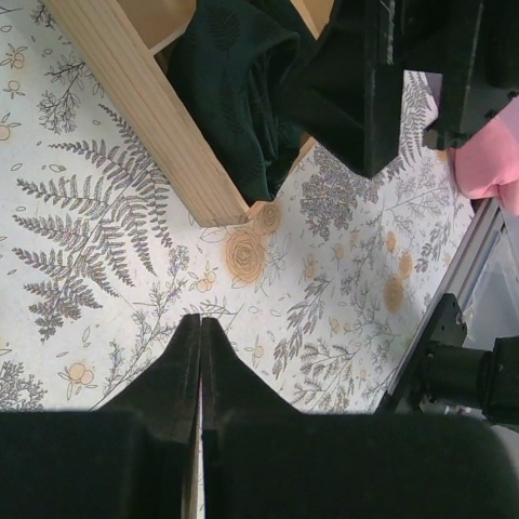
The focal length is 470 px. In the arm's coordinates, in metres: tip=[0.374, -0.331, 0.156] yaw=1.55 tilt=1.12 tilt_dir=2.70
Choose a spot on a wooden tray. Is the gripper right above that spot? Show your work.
Wooden tray: at (120, 31)
Where the gripper would land: (39, 315)
Offset right in the picture: about 0.017 m
Offset up in the picture: about 0.148 m
Picture right, in the arm's axes = (cos(yaw), sin(yaw)) = (cos(1.55), sin(1.55)) = (0.021, 1.000)
Picture up, in the arm's axes = (-sin(yaw), cos(yaw)) = (-1.000, 0.021)
Move = offset right * picture right + offset up * picture up = 0.017 * (0.021, 1.000) + 0.148 * (-1.000, 0.021) = (-0.148, 0.020) m
Goal = tip + move = (0.374, -0.331) + (-0.148, 0.020) = (0.226, -0.311) m
Length of the move = sqrt((-0.148)^2 + 0.020^2) = 0.149 m
Lined up (within 0.02 m)? 0.149 >= 0.02, so no
